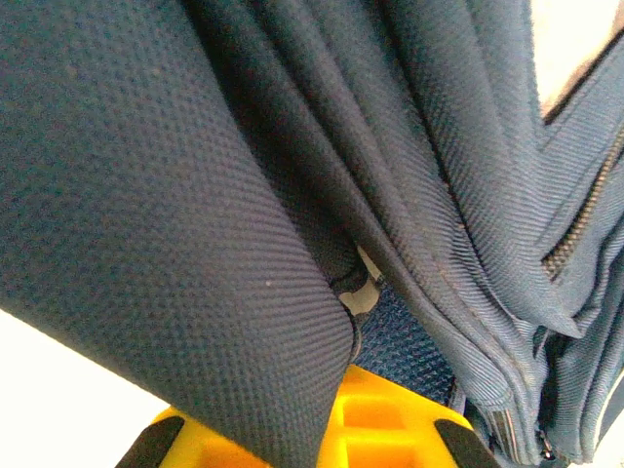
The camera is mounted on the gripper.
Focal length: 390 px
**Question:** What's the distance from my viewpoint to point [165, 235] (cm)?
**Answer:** 5.5

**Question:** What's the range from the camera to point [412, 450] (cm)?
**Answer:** 6.5

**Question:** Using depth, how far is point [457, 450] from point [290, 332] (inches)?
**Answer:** 1.3

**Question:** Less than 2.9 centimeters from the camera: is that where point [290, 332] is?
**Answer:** no

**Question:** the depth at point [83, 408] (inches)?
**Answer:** 5.6

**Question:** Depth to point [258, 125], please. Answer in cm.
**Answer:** 7.4

